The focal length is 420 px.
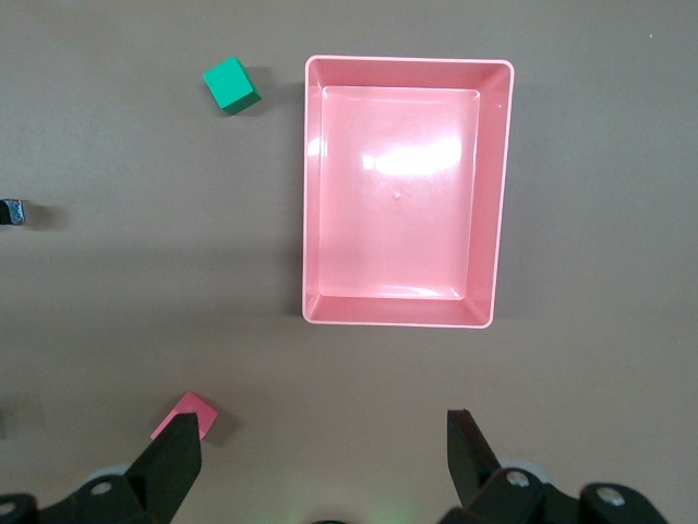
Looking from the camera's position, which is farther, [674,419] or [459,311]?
[674,419]

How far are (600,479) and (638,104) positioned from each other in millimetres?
580

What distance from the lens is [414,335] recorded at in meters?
0.643

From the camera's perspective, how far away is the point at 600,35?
1.839 feet

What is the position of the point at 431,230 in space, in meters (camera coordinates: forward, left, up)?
(0.612, -0.115, 0.048)

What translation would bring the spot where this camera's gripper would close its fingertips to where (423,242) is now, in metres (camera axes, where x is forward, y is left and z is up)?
(0.452, -0.116, 0.090)

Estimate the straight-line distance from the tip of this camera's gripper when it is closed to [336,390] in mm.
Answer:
518

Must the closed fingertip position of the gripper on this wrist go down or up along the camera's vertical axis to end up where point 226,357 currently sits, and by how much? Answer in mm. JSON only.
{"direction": "down", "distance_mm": 87}

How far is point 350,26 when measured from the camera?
1.860 ft

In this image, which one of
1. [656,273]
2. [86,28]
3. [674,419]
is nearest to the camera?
[86,28]

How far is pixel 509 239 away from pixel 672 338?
11.69 inches

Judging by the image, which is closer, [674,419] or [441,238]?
[441,238]

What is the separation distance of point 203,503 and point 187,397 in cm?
20.2

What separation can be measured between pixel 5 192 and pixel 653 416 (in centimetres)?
104.6

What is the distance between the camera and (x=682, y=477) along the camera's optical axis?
674 millimetres

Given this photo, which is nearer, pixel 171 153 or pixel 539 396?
pixel 171 153

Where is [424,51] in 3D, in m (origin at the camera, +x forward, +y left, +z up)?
(0.570, -0.099, 0.288)

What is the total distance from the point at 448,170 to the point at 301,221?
0.729 ft

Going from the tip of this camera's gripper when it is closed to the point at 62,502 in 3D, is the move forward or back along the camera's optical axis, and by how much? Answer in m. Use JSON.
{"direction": "back", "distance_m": 0.058}

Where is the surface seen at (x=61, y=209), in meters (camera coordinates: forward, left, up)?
(0.622, 0.431, 0.081)

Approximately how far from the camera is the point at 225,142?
59.9cm

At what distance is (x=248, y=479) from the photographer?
695 mm

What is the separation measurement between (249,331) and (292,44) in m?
0.418

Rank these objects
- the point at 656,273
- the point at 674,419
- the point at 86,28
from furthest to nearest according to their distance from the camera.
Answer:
1. the point at 674,419
2. the point at 656,273
3. the point at 86,28

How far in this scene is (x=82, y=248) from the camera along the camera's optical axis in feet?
2.072

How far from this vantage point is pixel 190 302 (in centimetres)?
64.3

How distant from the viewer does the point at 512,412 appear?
66.1cm
